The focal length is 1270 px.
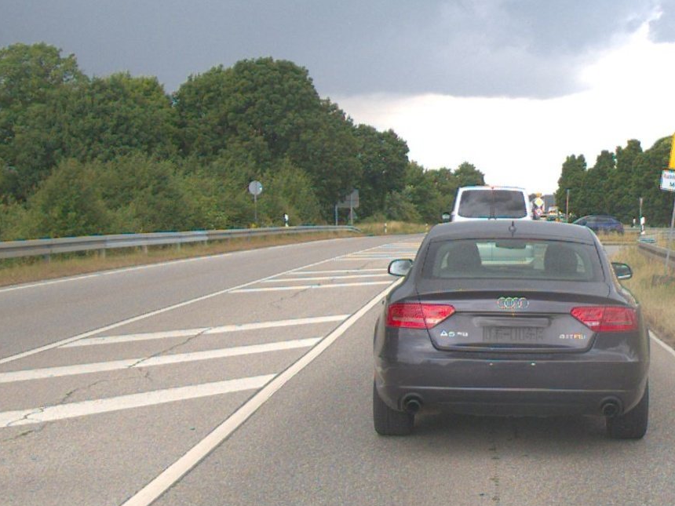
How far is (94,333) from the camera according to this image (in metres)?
15.3

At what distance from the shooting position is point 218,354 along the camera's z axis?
1336 centimetres

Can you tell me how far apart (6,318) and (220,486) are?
10896mm

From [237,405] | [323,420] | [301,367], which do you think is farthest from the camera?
[301,367]

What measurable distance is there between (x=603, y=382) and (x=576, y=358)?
20 cm

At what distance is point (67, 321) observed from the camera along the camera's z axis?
17032 millimetres

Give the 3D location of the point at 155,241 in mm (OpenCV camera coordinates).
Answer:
(-5131, -342, 36911)

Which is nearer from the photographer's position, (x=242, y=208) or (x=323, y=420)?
(x=323, y=420)

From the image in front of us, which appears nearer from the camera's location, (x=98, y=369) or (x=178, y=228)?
(x=98, y=369)

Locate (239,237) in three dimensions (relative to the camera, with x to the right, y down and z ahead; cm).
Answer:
(-371, -58, 4970)

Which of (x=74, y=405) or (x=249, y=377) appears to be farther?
(x=249, y=377)

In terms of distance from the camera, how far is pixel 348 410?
9600 mm

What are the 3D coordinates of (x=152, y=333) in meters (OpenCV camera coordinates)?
(-2.16, 0.90, 15.48)

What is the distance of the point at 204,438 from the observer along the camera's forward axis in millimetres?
8563

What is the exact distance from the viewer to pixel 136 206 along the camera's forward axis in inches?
1653

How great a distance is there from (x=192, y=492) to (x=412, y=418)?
5.31ft

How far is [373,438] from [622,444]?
167 cm

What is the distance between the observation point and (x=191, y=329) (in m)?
16.1

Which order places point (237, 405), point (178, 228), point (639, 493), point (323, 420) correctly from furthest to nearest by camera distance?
point (178, 228) → point (237, 405) → point (323, 420) → point (639, 493)

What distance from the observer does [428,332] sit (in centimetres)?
749

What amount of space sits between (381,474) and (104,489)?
5.06ft

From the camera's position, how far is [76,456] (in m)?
7.95

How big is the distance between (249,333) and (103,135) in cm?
6851
